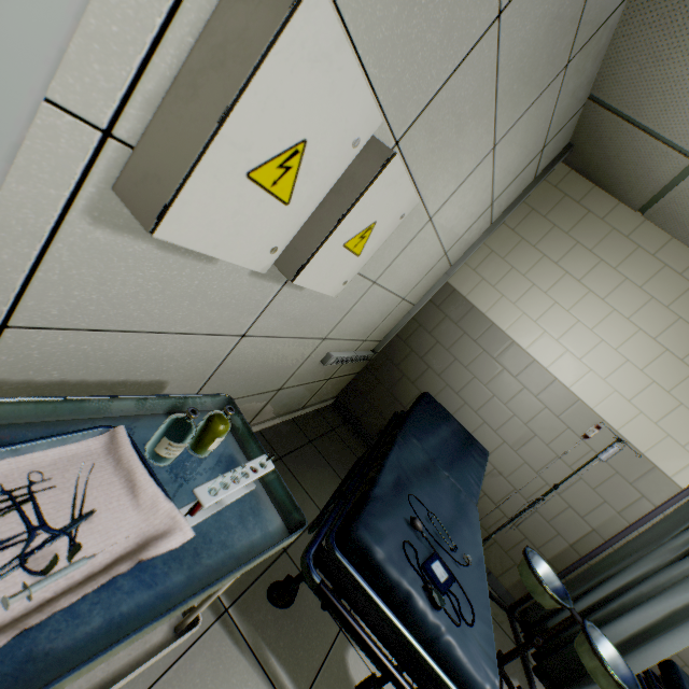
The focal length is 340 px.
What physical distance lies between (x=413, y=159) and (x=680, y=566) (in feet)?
10.2

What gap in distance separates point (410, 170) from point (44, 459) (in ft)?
5.02

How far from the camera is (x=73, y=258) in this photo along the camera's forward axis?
760 mm

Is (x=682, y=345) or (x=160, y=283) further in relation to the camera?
(x=682, y=345)

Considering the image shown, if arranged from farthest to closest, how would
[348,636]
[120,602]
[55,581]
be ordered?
[348,636], [120,602], [55,581]

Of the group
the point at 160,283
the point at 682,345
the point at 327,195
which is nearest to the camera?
the point at 160,283

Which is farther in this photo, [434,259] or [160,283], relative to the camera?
[434,259]

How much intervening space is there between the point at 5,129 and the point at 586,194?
385cm

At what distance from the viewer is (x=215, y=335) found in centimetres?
136

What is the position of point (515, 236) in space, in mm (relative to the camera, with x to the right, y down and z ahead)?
(1636, -1037, 3303)

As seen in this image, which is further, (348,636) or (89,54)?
(348,636)

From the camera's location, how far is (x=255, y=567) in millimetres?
1825

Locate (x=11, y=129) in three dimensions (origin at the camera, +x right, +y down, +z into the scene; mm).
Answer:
(-512, -330, 530)

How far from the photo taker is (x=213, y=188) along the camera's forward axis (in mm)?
676

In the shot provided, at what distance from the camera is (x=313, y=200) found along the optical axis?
910 mm

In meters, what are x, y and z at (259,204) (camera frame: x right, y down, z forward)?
(-0.19, -0.32, 0.79)

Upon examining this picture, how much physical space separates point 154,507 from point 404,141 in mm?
1395

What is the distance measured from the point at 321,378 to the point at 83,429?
2.18 meters

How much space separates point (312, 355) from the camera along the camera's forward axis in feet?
7.73

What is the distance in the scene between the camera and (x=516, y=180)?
103 inches

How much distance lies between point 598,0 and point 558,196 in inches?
74.2

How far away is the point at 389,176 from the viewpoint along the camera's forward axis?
107 cm

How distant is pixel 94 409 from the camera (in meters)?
0.88
